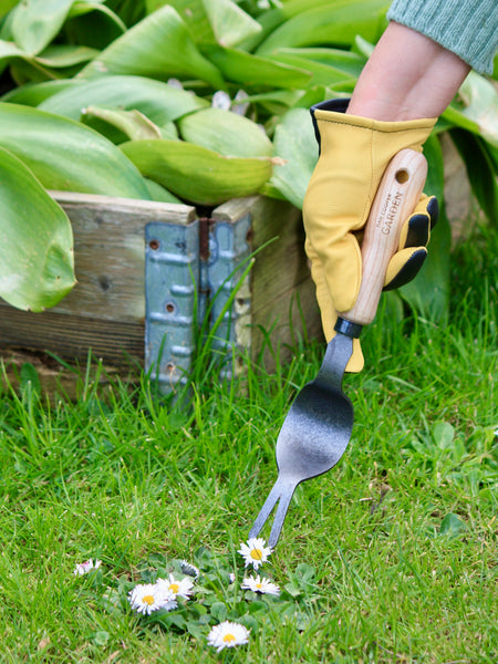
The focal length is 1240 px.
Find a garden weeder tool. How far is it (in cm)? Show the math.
Position in the image: (325, 395)
Edge pixels: (269, 545), (415, 153)
Span in the image = √((415 − 269)² + (545 − 153)²) = 418 px
Physical span ≈ 31.0 cm
Depth = focal length × physical span ÷ span in the image = 1240 × 31.0 ÷ 418 = 92.0 cm
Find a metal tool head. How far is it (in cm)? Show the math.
Position in the image: (311, 434)
Edge pixels: (269, 545), (351, 339)
Span in the image = √((351 − 269)² + (545 − 339)²) = 222 px
Physical span ≈ 16.6 cm
Depth = focal length × physical span ÷ span in the image = 1240 × 16.6 ÷ 222 = 92.7 cm
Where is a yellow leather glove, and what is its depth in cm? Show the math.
Position in the image: (351, 206)
Edge pixels: (346, 370), (364, 117)
Span in the image = √((364 − 346)² + (370 − 117)²) = 254 px
Physical span ≈ 18.8 cm
Depth = focal length × physical span ÷ span in the image = 1240 × 18.8 ÷ 254 = 91.8 cm
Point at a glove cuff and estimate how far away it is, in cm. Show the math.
Position in the image: (366, 123)
Edge pixels: (310, 112), (432, 128)
Span in the image = √((432 − 310)² + (128 − 112)²) = 123 px
Physical span ≈ 9.0 cm
Depth = focal length × physical span ÷ span in the image = 1240 × 9.0 ÷ 123 = 90.7 cm
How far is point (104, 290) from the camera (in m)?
1.063
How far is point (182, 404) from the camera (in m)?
1.072
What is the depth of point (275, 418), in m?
1.056
